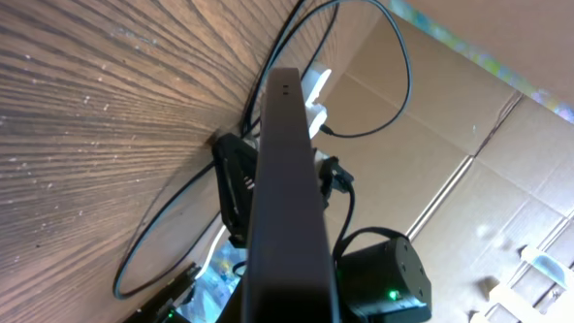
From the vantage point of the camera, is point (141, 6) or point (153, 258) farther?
point (153, 258)

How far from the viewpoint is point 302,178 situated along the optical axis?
0.247 ft

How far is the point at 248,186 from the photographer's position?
309 millimetres

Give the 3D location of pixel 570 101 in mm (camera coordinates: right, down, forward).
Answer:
(707, -150, 787)

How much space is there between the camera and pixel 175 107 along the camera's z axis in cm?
19.6

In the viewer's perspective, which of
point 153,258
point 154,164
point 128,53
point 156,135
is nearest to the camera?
point 128,53

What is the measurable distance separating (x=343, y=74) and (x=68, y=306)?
866 millimetres

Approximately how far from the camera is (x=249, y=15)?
211 millimetres

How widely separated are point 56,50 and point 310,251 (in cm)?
10.9

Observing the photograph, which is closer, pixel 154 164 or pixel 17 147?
pixel 17 147

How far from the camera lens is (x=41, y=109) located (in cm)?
11.3

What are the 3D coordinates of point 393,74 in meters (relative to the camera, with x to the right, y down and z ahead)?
(0.308, -0.254, 0.921)

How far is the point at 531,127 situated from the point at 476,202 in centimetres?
25.0

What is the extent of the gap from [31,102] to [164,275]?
40.0cm

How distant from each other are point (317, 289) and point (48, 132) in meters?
0.124

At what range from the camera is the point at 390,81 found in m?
0.923

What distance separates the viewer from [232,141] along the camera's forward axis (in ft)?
0.953

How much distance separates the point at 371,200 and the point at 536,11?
0.577m

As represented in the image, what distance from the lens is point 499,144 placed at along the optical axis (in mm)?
885

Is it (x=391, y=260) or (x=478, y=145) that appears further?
(x=478, y=145)

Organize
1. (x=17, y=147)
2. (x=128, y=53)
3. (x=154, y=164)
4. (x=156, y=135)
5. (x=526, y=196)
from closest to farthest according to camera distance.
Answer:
(x=17, y=147)
(x=128, y=53)
(x=156, y=135)
(x=154, y=164)
(x=526, y=196)

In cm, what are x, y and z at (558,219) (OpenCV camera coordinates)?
(75.7, 16.2, 87.2)

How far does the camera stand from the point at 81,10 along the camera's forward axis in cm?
10.5
